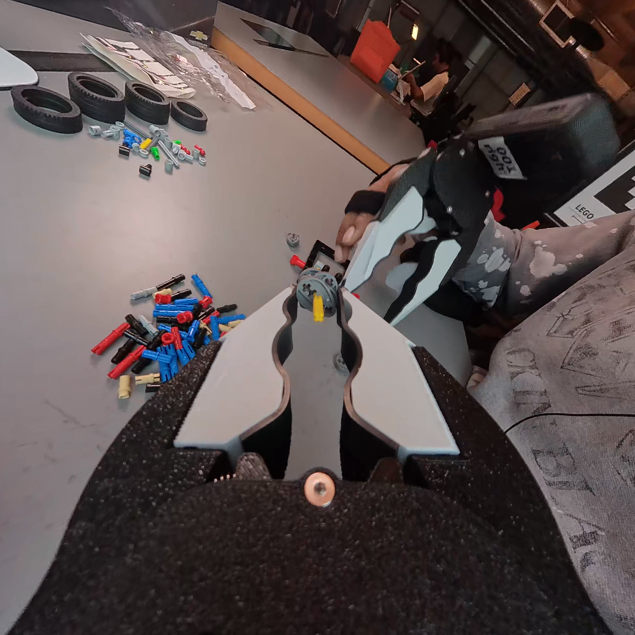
If you measured from the camera, would pixel (209, 33) or the grey table at (172, 223) be closer?
=> The grey table at (172, 223)
how far is pixel (314, 394) from the grey table at (172, 223) in real life
I need it in cm.
=> Approx. 19.5cm
I want the one farther from the camera, pixel (226, 116) or pixel (314, 394).
=> Pixel (226, 116)
Tell me if pixel (150, 212) is farther away than pixel (632, 132). Write 1 for yes and 0 for no.
=> 0
From this vantage point, how far off is pixel (477, 152) (cm)?
=> Approx. 21.7cm
If I'm looking through this camera, how far away is pixel (526, 76) (cm)?
=> Approx. 422.1cm
